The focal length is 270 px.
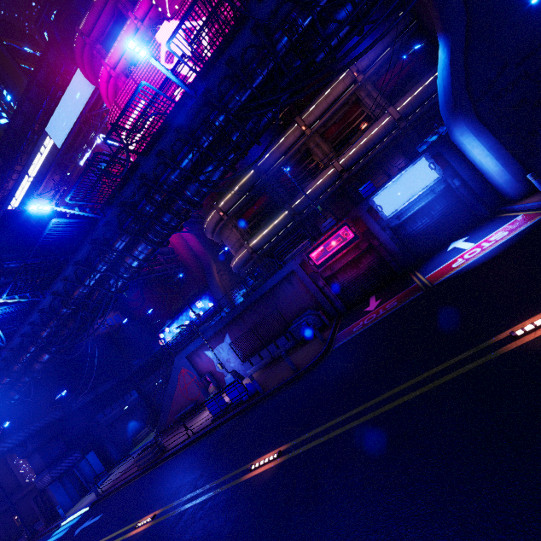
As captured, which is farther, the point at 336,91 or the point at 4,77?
the point at 4,77

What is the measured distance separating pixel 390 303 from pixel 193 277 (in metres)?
29.4

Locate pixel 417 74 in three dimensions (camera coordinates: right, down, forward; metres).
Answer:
(10.68, -14.18, 19.78)

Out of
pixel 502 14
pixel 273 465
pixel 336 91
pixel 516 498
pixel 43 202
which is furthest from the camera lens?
pixel 43 202

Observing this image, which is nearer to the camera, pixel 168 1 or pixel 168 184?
pixel 168 184

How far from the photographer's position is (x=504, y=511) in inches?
122

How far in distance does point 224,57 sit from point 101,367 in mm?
35116

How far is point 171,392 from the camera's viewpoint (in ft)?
77.6

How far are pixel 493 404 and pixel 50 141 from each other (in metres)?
54.8

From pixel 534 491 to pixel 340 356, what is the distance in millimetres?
8309

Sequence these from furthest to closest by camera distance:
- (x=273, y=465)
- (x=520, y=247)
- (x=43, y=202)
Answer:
1. (x=43, y=202)
2. (x=520, y=247)
3. (x=273, y=465)

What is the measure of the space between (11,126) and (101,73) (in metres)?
24.0

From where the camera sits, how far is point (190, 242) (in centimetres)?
3854

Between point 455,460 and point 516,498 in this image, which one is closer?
point 516,498

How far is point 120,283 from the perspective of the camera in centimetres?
1818

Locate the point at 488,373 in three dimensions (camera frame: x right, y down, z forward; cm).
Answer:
(402, 190, 503)

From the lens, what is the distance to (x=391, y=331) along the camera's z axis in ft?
32.4

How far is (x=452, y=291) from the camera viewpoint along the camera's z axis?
30.4 feet

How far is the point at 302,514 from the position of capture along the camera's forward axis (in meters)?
5.14

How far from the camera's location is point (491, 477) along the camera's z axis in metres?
3.49

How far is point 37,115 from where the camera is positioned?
40.2 meters

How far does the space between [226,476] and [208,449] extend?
168 inches

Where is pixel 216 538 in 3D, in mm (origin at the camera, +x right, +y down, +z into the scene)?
(-1248, 6186, 6311)
